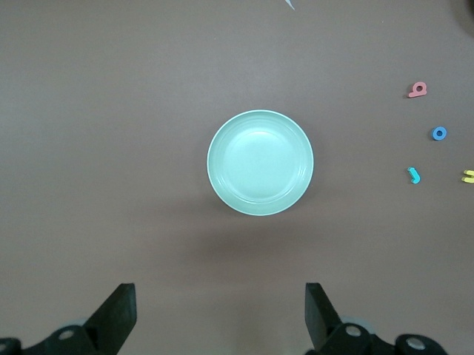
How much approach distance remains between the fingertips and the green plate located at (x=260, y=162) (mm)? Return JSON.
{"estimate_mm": 394}
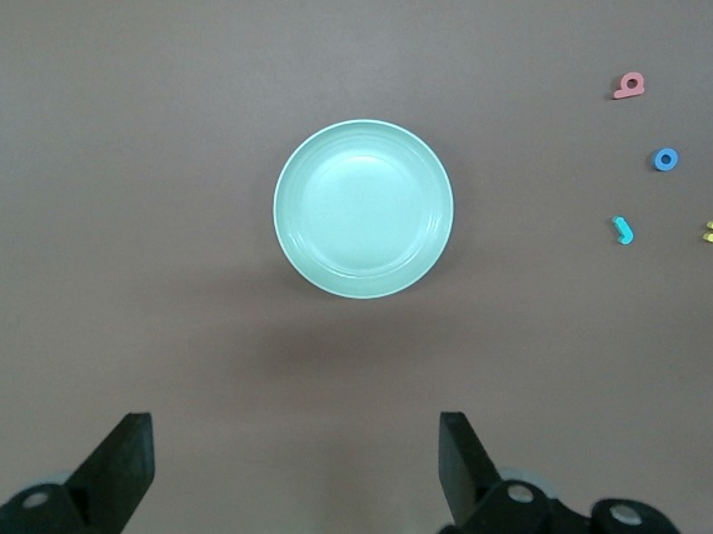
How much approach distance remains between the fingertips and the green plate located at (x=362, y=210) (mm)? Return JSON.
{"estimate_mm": 395}
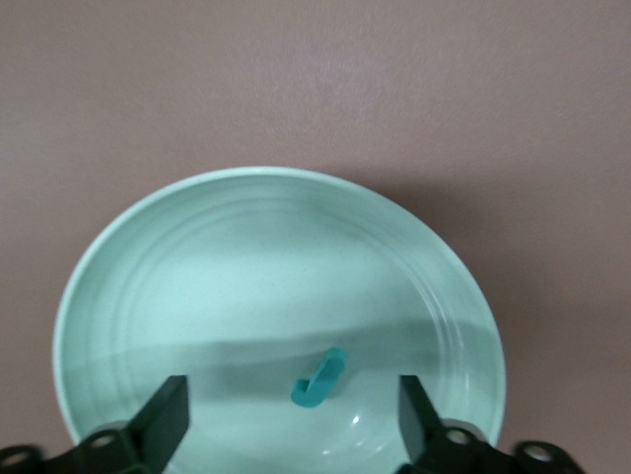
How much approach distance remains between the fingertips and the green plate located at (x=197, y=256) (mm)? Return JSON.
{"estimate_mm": 15}
